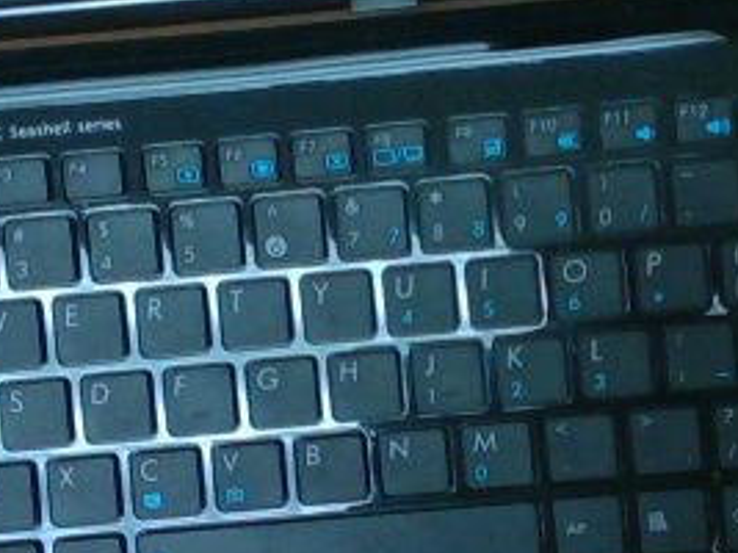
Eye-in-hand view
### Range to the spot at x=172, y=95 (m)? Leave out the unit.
0.376

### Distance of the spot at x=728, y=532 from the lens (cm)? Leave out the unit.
36.0

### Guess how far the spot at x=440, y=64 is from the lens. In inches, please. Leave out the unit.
14.6

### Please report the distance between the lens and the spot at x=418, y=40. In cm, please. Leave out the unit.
37.3

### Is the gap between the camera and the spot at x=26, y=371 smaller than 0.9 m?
yes

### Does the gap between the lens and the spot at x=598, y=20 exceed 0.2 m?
yes

